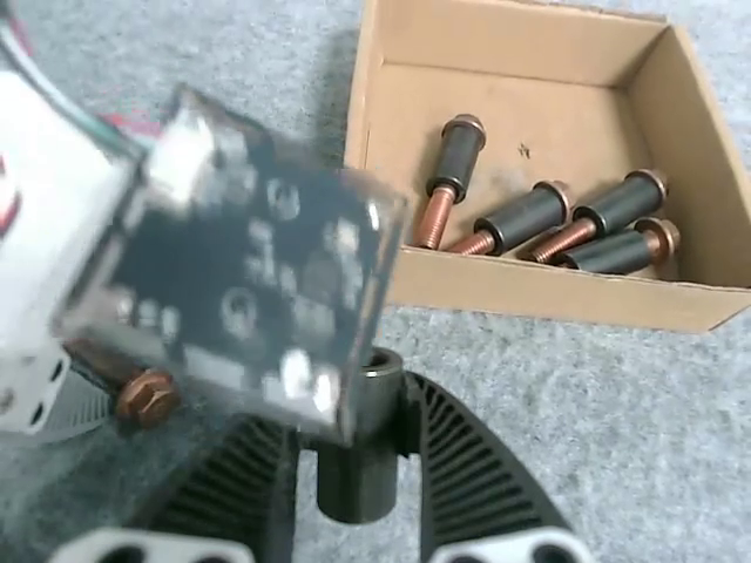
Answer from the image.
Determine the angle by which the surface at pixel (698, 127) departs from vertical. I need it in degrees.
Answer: 6°
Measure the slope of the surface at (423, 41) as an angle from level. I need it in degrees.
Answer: 90°
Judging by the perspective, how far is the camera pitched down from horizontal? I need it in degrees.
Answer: 57°
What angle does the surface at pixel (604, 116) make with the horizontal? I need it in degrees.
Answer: 2°
